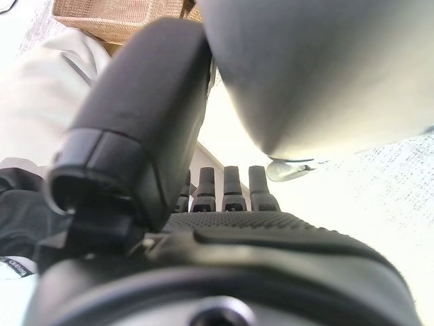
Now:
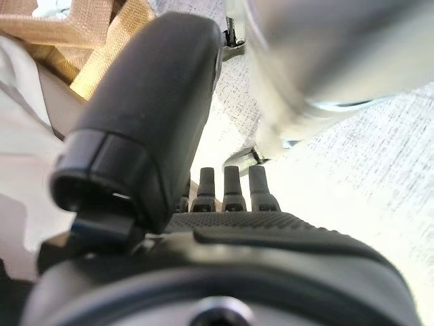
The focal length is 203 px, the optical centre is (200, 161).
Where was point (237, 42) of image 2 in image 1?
hidden
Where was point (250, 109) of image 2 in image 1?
hidden
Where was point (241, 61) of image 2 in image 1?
hidden
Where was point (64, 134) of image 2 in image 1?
hidden
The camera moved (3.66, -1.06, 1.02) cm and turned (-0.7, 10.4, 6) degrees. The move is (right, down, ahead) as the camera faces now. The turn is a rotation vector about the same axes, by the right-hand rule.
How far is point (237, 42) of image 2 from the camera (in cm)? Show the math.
Match in image 1: hidden, so can't triangulate
Estimated depth ≈ 66.9 cm
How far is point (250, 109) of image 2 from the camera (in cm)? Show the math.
Match in image 1: hidden, so can't triangulate
Estimated depth ≈ 77.0 cm
